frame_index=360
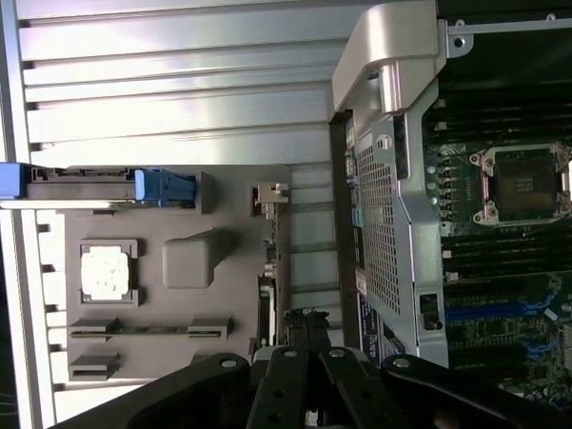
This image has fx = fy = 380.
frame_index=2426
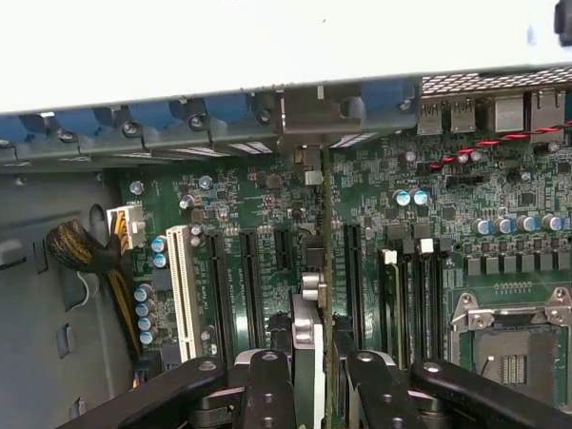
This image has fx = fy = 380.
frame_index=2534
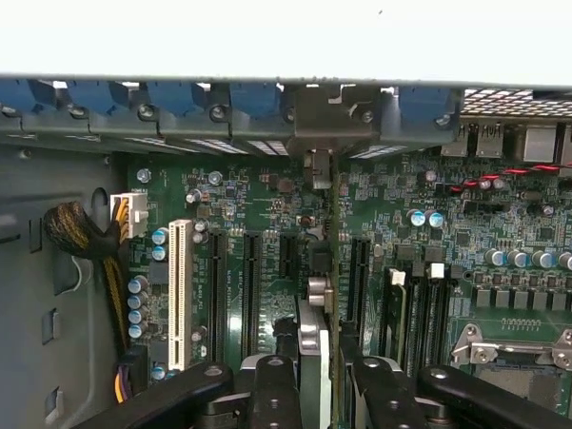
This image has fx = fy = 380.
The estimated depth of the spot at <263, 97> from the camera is 91 mm.
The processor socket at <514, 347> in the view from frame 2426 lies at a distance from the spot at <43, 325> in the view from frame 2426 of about 254 mm.
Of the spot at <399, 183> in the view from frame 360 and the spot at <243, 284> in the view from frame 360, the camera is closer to the spot at <399, 183> in the view from frame 360.
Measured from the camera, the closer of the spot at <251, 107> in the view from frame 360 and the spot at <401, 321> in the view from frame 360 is the spot at <401, 321> in the view from frame 360.
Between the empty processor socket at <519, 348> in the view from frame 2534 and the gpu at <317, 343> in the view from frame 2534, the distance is 147 mm.
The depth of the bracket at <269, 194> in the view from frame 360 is 243 mm.
